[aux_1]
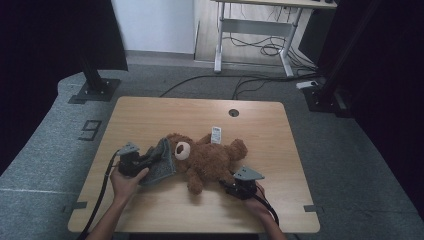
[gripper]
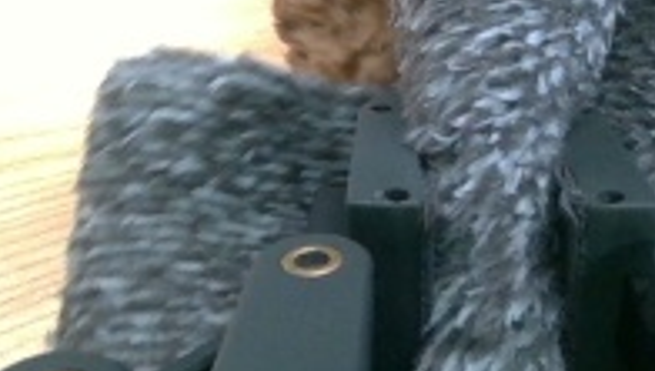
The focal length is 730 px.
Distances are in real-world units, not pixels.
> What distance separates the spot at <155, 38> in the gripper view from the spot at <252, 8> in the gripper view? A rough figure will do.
4 cm
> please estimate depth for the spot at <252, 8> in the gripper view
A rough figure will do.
25 cm
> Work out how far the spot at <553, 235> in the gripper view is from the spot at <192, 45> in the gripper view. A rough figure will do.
17 cm
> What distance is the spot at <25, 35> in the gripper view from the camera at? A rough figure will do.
22 cm
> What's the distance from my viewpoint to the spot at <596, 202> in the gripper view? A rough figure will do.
8 cm
